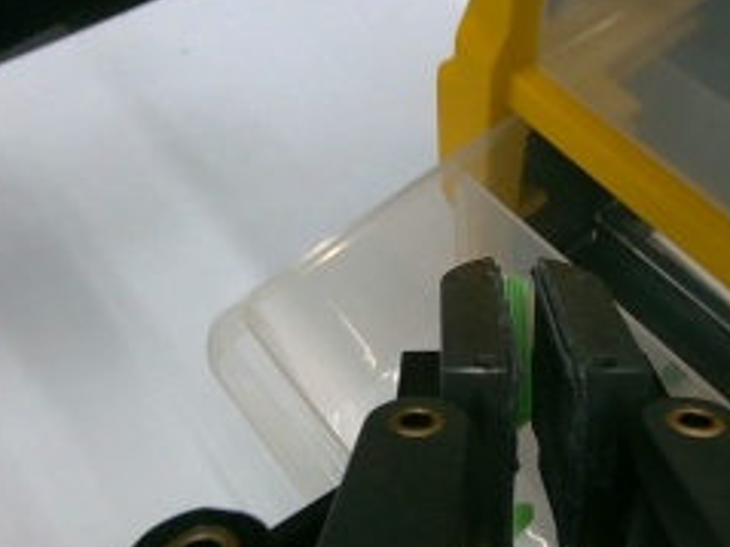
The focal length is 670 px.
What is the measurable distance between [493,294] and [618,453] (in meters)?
0.029

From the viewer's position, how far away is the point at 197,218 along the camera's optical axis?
0.309 meters

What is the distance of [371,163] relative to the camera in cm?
31.5

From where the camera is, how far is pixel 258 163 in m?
0.323

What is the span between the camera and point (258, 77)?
355 mm

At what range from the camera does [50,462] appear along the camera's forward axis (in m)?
0.254

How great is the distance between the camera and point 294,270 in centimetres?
16.1

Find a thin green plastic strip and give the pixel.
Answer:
(517, 319)

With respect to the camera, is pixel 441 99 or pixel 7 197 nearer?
pixel 441 99

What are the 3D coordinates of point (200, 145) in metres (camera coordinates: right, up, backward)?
(-0.077, 0.062, -0.333)

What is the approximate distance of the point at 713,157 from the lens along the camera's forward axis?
13.1 centimetres

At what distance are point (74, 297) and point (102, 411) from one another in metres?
0.055

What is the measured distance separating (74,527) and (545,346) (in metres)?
0.210

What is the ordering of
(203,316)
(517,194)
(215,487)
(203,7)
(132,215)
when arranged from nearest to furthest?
(517,194) < (215,487) < (203,316) < (132,215) < (203,7)

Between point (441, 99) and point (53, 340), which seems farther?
point (53, 340)

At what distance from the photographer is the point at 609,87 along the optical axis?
0.146 meters

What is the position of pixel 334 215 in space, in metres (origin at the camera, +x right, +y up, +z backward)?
(-0.012, 0.026, -0.301)

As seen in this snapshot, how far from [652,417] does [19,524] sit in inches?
9.44
